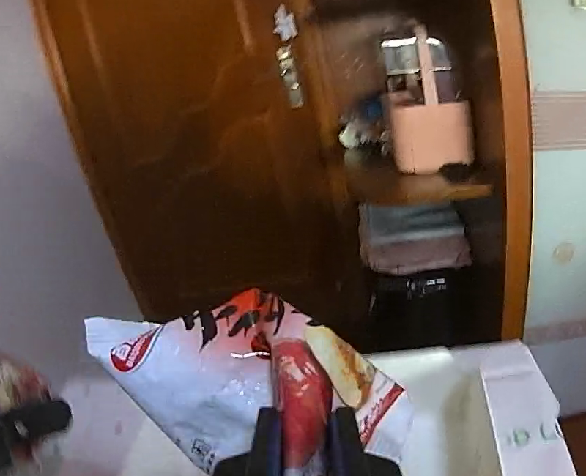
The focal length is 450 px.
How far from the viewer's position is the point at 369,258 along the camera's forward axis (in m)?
1.148

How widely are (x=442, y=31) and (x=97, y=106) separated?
114.1 cm

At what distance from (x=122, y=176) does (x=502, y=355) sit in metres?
1.410

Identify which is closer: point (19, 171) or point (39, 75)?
point (19, 171)

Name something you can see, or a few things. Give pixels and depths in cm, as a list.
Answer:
- white snack bag [223, 386]: 13.1 cm

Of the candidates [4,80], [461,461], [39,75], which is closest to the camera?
[461,461]

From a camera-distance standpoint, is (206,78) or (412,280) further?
(206,78)

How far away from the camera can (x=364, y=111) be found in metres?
1.345

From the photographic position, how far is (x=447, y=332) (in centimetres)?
119.2

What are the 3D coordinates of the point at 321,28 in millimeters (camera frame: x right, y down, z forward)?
(80, -635, 1248)

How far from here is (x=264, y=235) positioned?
1581mm

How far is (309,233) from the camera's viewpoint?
1562 mm

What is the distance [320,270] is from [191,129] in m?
0.675

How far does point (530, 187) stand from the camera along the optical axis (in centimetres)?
75.2

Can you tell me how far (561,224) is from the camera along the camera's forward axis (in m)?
0.793

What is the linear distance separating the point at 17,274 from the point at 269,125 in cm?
89.2

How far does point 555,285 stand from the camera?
85.5 centimetres

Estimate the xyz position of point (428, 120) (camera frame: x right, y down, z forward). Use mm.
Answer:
(279, -252, 887)
